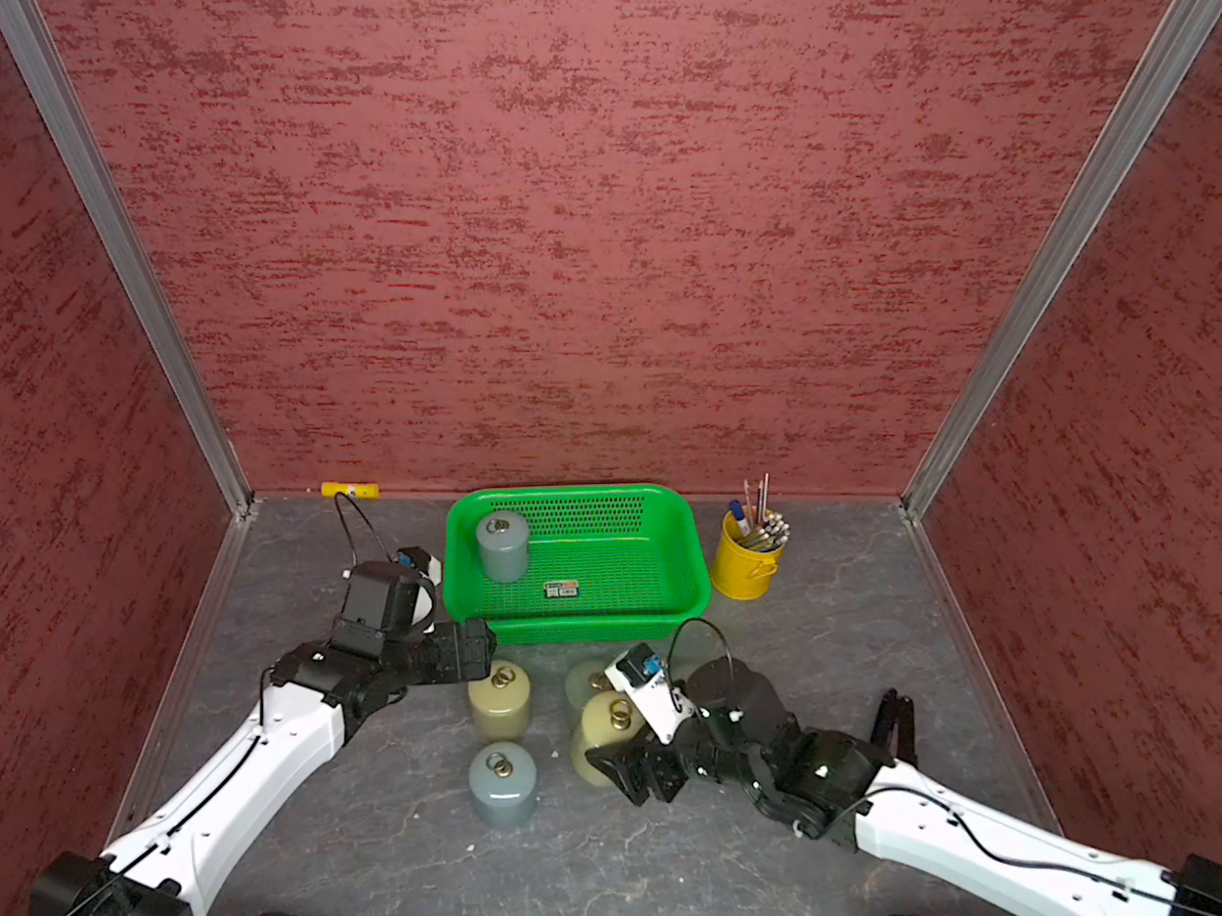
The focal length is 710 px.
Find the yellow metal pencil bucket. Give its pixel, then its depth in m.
(743, 572), 1.048 m
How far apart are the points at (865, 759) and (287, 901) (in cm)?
65.6
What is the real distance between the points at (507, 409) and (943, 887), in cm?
87.3
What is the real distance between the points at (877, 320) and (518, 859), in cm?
87.8
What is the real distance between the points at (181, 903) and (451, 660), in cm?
36.2
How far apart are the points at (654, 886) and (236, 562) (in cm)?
81.4
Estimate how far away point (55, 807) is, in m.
0.806
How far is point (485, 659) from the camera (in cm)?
75.5
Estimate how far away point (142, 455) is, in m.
0.981
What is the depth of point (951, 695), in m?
1.003
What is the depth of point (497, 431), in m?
1.167
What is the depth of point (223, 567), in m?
1.193
